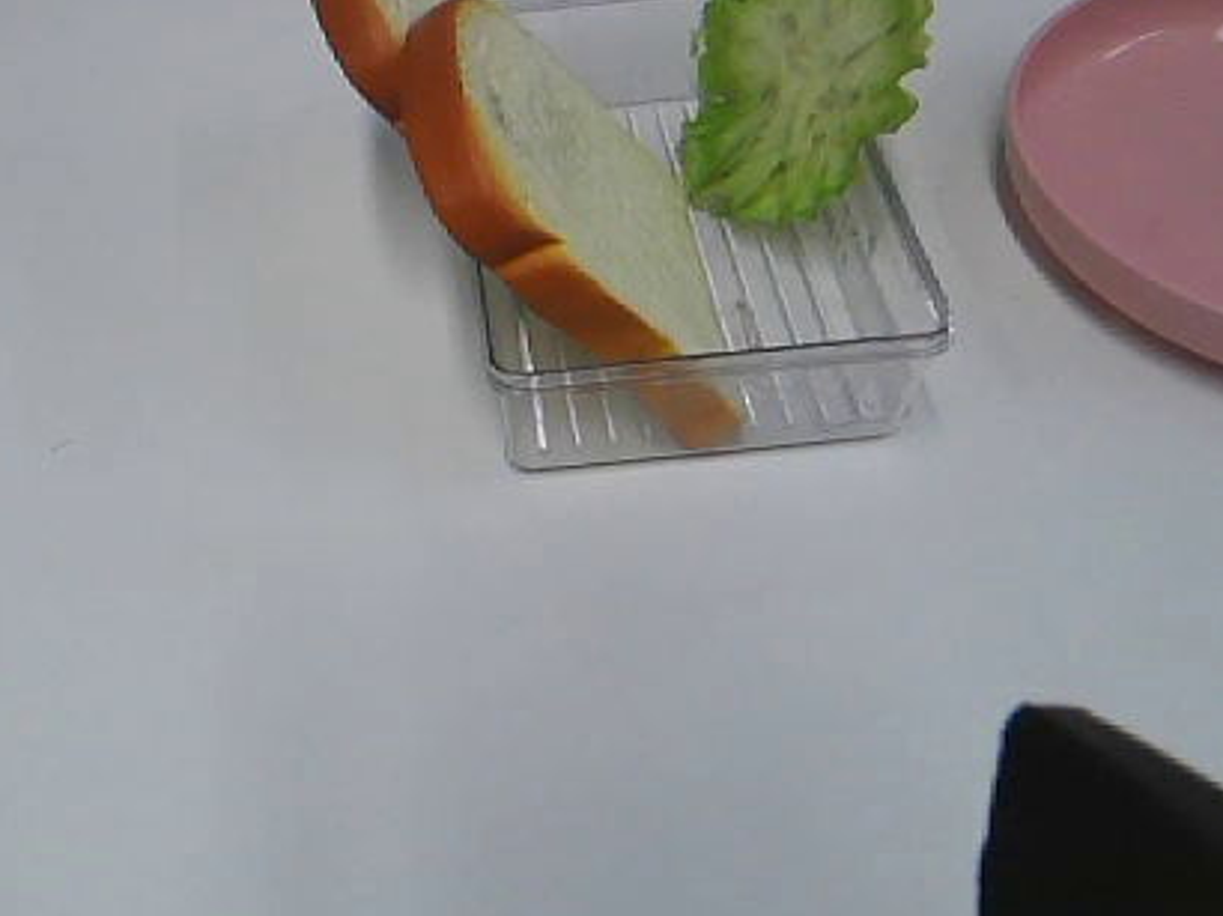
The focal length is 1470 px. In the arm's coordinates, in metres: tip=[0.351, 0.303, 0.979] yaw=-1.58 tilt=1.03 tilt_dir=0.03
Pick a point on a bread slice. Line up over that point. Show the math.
Bread slice: at (595, 198)
Going straight down, the gripper lands: below the picture
Gap right in the picture ≈ 0.052 m
Gap up in the picture ≈ 0.275 m
Picture right, in the arm's axes = (cos(yaw), sin(yaw)) = (cos(-1.58), sin(-1.58)) = (-0.009, -1.000)
Picture up, in the arm's axes = (-sin(yaw), cos(yaw)) = (1.000, -0.009)
Move = gap right × picture right + gap up × picture up = 0.052 × (-0.009, -1.000) + 0.275 × (1.000, -0.009) = (0.275, -0.054) m
Target = tip + move = (0.351, 0.303) + (0.275, -0.054) = (0.626, 0.249) m
Distance to move = √(0.275² + (-0.054)²) = 0.280 m
Already lined up (within 0.02 m)? 0.280 ≥ 0.02, so no
